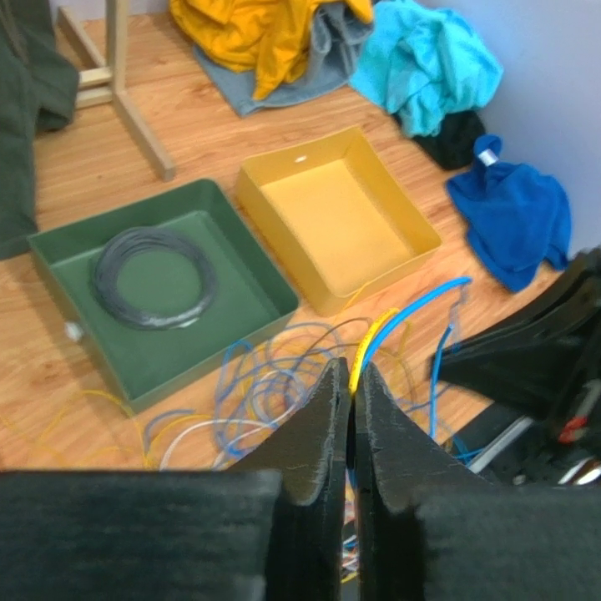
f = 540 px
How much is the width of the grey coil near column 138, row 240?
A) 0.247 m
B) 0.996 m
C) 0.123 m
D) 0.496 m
C)
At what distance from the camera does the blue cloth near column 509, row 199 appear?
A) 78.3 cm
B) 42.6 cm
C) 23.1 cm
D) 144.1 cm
A)
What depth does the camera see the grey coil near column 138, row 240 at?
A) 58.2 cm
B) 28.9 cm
A)
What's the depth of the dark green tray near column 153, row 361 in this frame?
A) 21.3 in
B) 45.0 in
A)
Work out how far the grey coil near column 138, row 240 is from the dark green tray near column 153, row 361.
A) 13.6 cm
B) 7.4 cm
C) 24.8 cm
A)
